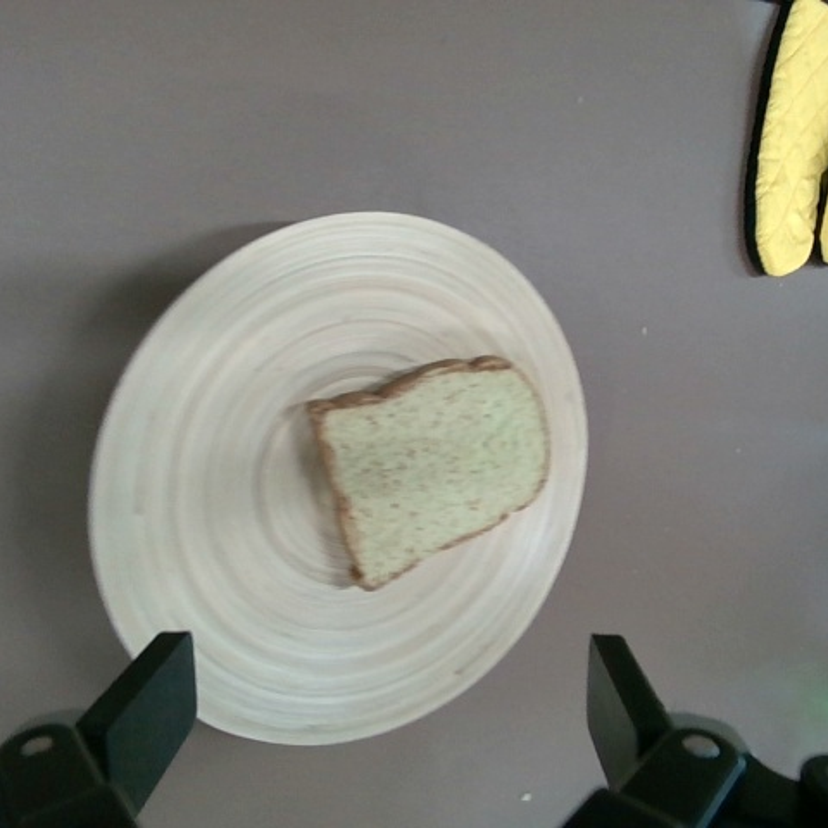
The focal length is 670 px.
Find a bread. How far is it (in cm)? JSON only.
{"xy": [433, 464], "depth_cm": 39.8}
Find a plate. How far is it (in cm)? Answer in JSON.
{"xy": [221, 520], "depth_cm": 35.2}
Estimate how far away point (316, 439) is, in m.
0.370
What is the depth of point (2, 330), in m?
0.297
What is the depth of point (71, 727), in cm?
11.0
